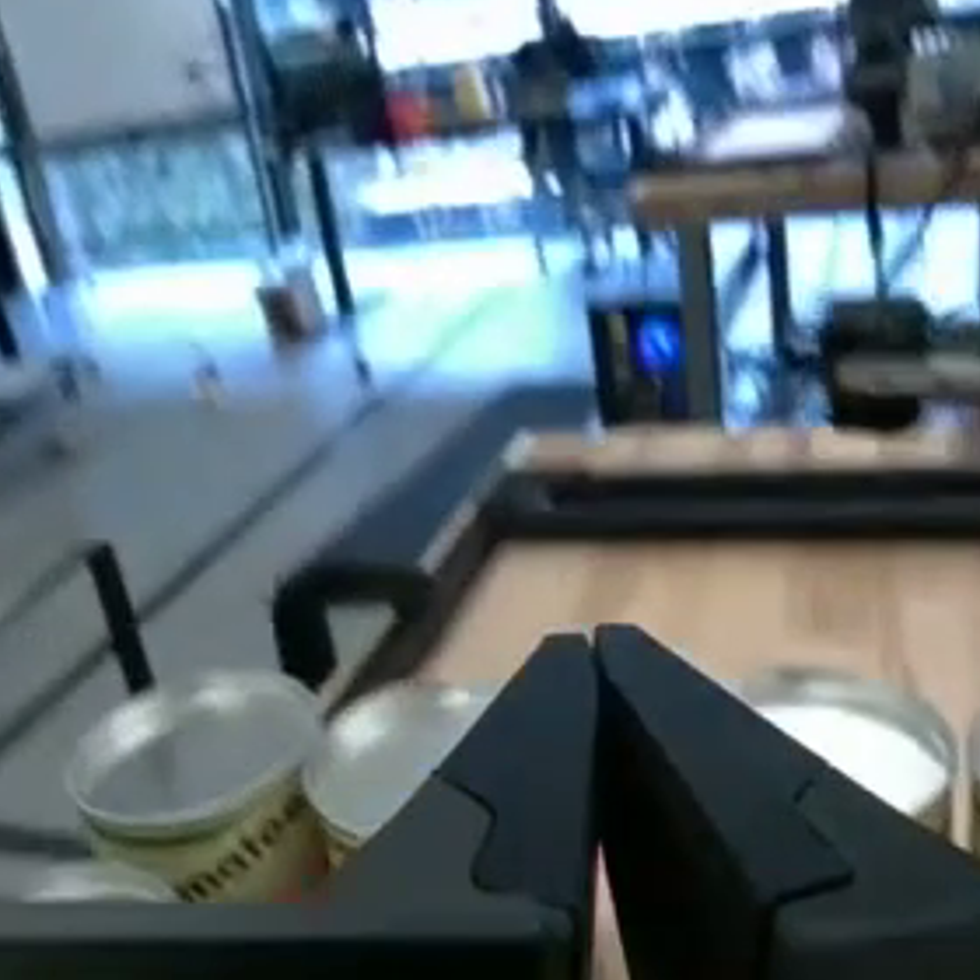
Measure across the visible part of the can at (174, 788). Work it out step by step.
Physical size ≈ 6.1 cm
Edges: (68, 791), (299, 786)
Size in pixels = √((299 − 68)² + (791 − 786)²) = 231 px
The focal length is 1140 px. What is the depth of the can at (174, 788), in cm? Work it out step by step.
Depth = focal length × physical size ÷ size in pixels = 1140 × 6.1 ÷ 231 = 30.1 cm
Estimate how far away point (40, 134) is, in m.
4.846
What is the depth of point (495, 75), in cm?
401.0
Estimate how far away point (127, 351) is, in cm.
447.0
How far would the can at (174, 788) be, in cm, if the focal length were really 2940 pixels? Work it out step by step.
Depth = focal length × physical size ÷ size in pixels = 2940 × 6.1 ÷ 231 = 77.6 cm
